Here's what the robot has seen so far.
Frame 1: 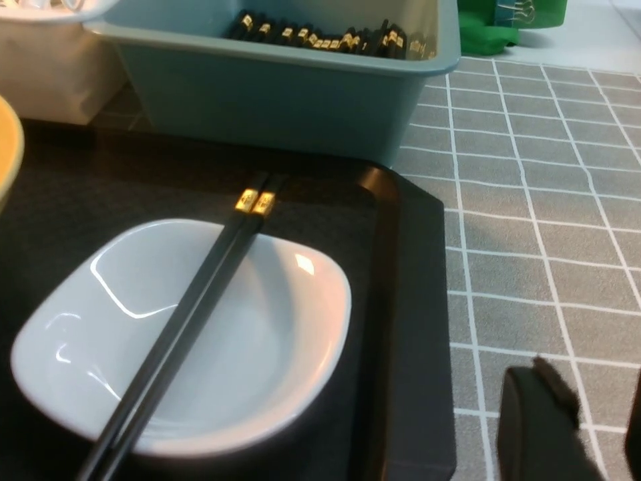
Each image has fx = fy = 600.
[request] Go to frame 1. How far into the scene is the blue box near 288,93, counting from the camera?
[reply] 14.5in
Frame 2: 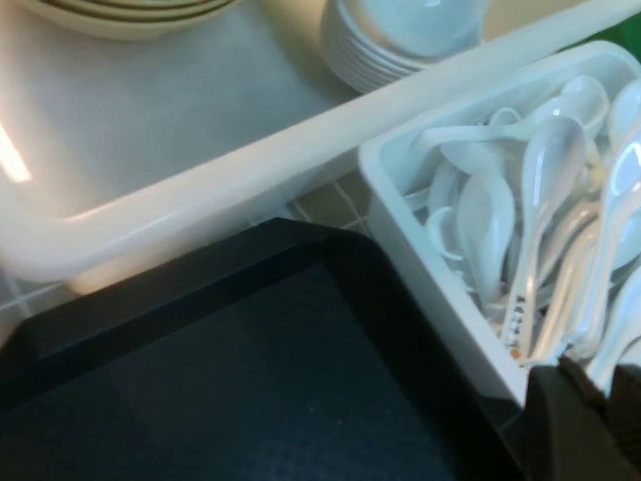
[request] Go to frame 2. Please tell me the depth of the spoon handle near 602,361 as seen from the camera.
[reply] 14.3in
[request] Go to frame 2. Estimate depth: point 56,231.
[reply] 10.3in
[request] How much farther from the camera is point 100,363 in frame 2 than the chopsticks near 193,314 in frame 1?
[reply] 4.1in
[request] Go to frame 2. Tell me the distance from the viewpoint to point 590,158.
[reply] 16.0in
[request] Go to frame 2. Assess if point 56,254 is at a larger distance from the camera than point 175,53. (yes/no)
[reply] no
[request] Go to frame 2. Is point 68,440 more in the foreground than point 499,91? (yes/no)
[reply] yes
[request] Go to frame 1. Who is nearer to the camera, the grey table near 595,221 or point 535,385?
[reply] point 535,385
